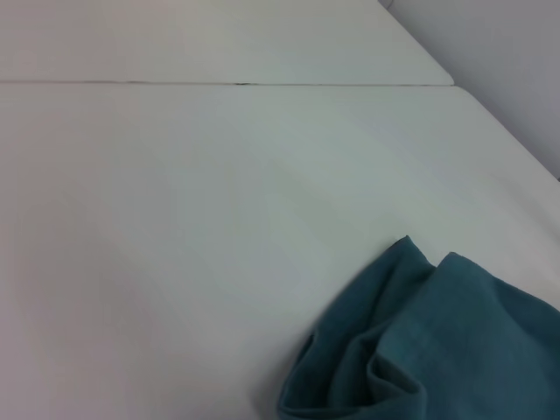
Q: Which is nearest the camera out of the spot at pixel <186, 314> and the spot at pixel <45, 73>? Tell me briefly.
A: The spot at pixel <186, 314>.
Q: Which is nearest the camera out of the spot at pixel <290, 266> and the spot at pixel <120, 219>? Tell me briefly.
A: The spot at pixel <120, 219>.
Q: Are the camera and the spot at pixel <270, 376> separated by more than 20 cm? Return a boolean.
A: true
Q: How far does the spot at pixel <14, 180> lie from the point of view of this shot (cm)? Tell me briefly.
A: Maybe 27.4 cm.
